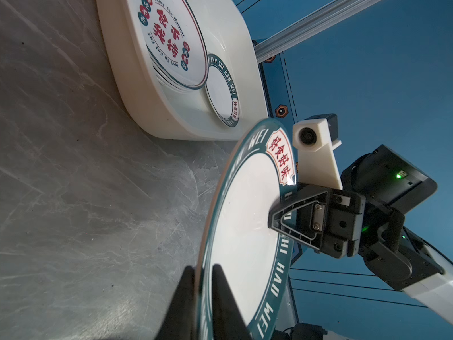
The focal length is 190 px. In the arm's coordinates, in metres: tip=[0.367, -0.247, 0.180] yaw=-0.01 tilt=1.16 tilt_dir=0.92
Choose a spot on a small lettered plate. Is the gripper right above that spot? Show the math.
Small lettered plate: pixel (251, 251)
Spot straight below the gripper: (62, 262)
Error right in the image: about 0.080 m
Error up in the image: about 0.008 m
Image right, in the arm's axes = (cos(yaw), sin(yaw)) = (cos(-0.01), sin(-0.01)) = (1.000, -0.010)
Image up, in the arm's axes = (-sin(yaw), cos(yaw)) = (0.010, 1.000)
Move = error right * image right + error up * image up = 0.080 * (1.000, -0.010) + 0.008 * (0.010, 1.000) = (0.080, 0.007) m
Goal = tip + move = (0.367, -0.247) + (0.080, 0.007) = (0.447, -0.240) m
Distance to move = sqrt(0.080^2 + 0.007^2) = 0.080 m
Lined up (within 0.02 m)? 0.080 >= 0.02, so no
